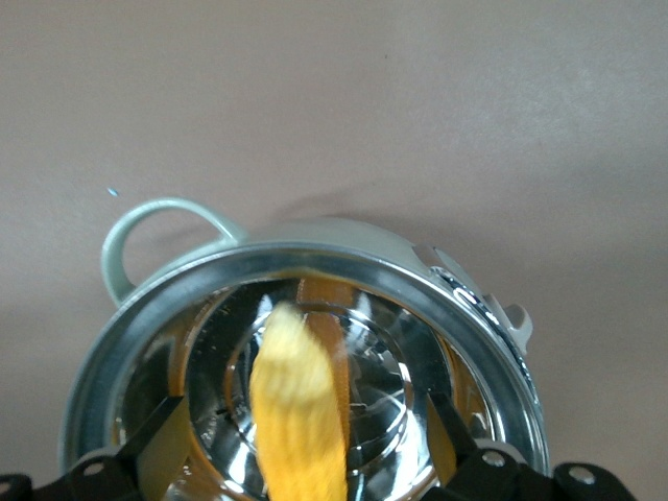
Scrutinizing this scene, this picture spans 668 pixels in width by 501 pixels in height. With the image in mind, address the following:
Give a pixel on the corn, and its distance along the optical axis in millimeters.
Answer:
(299, 416), 186 millimeters

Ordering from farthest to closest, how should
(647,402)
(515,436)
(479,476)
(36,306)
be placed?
(36,306) > (647,402) > (515,436) > (479,476)

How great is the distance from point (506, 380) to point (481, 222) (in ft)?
0.517

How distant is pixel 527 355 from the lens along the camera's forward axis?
310 mm

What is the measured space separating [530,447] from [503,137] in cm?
20.8

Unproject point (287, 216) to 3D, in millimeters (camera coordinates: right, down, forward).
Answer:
(-37, -27, 308)

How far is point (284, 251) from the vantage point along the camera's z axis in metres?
0.156

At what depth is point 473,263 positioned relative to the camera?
304 mm

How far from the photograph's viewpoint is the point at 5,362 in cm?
34.4

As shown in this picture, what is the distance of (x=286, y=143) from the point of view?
0.300 metres

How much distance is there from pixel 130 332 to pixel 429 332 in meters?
0.142

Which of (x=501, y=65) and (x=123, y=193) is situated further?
(x=123, y=193)

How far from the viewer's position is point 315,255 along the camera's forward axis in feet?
0.515

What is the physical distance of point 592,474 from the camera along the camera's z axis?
0.093 metres

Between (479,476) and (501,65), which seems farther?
(501,65)

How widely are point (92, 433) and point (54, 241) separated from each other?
0.211m

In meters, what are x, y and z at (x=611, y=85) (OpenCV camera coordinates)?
(0.192, -0.117, 0.279)

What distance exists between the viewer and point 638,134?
28.3 centimetres
